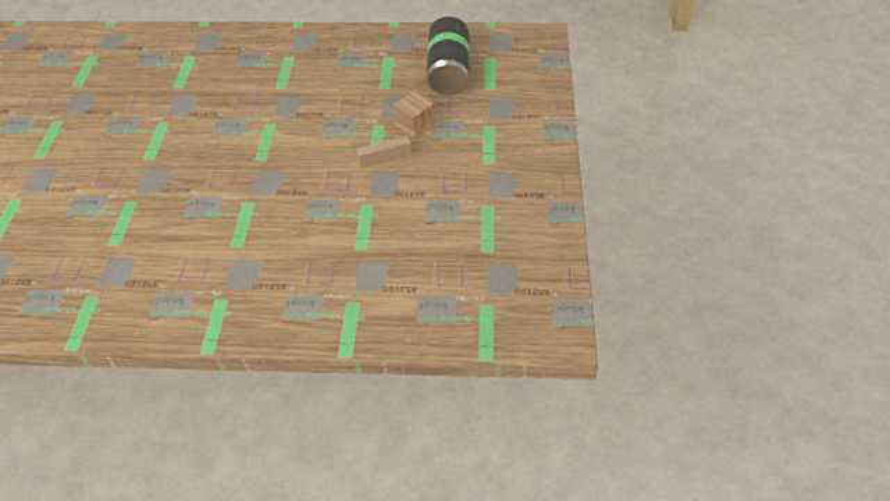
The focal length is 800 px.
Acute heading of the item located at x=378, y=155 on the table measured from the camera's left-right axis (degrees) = 19
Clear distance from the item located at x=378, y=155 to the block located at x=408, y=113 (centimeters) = 2.2
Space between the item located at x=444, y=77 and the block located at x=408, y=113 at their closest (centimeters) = 4.1
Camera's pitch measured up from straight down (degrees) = 40
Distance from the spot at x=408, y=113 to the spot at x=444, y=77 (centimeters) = 10.1
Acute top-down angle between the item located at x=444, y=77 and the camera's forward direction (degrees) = 3
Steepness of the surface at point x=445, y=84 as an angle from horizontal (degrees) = 90
